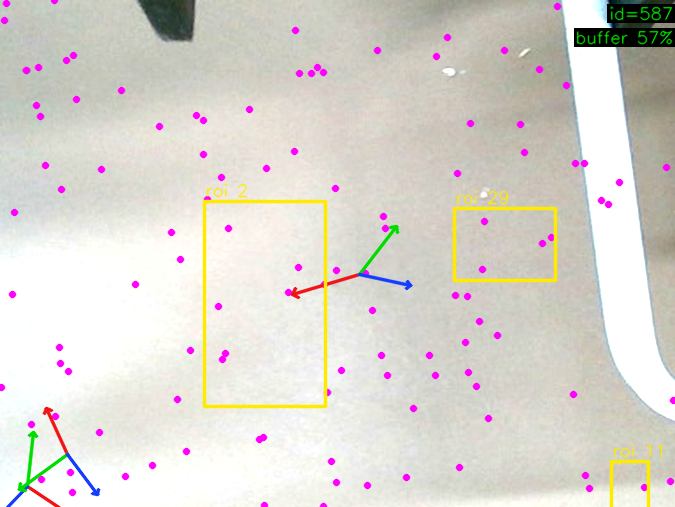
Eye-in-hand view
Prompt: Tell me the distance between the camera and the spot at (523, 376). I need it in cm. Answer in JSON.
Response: {"value_cm": 29.2}

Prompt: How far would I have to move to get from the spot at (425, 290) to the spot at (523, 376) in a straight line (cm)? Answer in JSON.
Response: {"value_cm": 5.6}

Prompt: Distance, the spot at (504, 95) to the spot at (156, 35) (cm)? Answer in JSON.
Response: {"value_cm": 16.0}

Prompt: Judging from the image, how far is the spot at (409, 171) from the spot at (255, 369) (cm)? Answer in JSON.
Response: {"value_cm": 11.4}

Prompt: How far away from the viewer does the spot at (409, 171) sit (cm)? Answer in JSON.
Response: {"value_cm": 29.8}

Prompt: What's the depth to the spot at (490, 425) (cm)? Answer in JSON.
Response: {"value_cm": 29.5}

